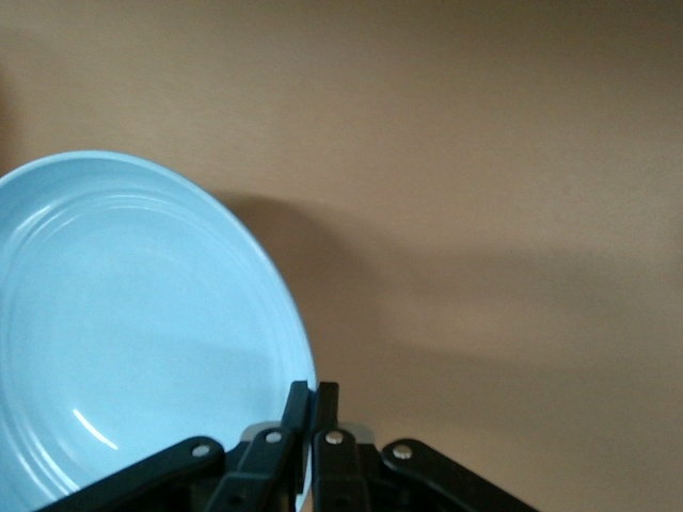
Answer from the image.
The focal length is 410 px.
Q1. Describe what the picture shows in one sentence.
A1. A black gripper holds the edge of a light blue plate in front of a plain tan surface with soft shadows.

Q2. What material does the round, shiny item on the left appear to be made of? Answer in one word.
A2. Plastic

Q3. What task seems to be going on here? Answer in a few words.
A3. Gripping a plate

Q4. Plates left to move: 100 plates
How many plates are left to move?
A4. 100 plates

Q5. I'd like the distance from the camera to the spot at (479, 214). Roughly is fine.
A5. It's 245 millimeters away.

